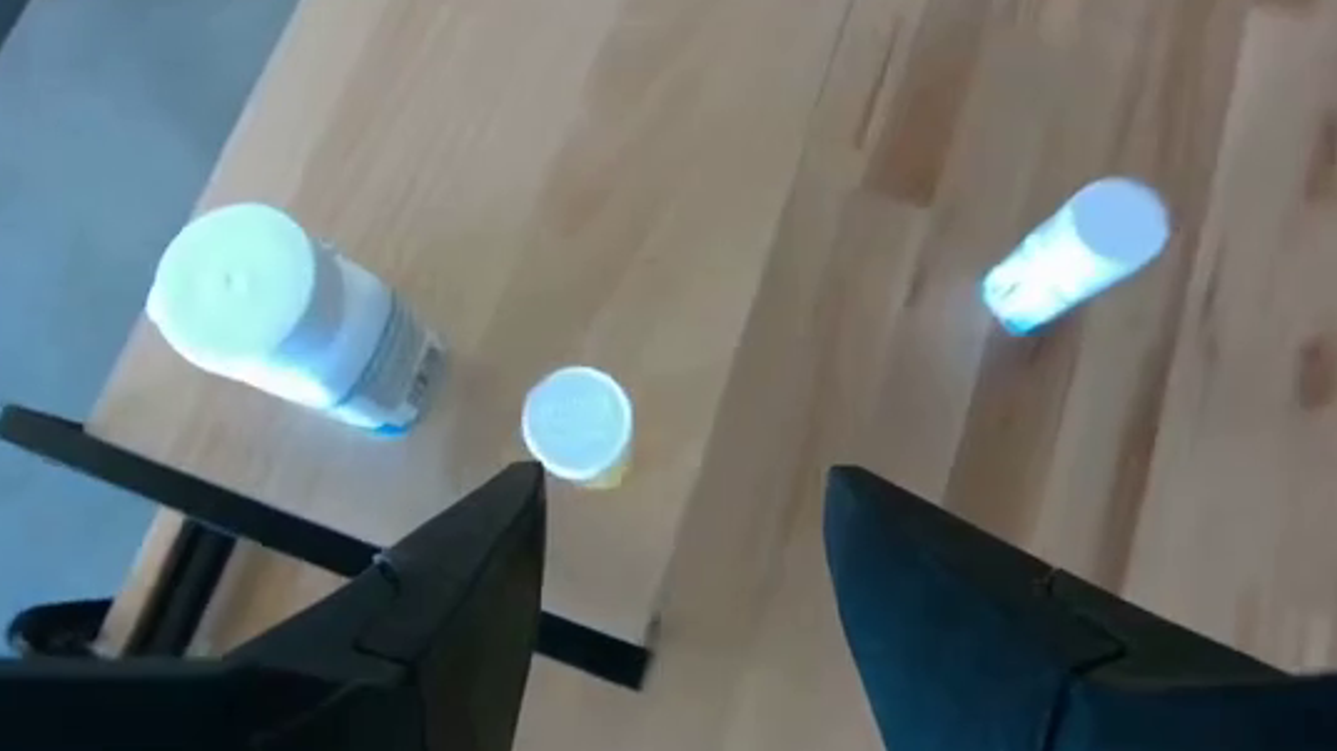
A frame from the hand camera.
Prompt: To slide the white cap at (579, 407) until it touches the white bottle at (275, 315), which way, right or left, must the white cap at (579, 407) be pushed as seen in the image?
Response: Left.

Prompt: Reading the objects left to right like words in a sentence, does the white bottle at (275, 315) come after or before the white cap at (579, 407)?
Response: Before.

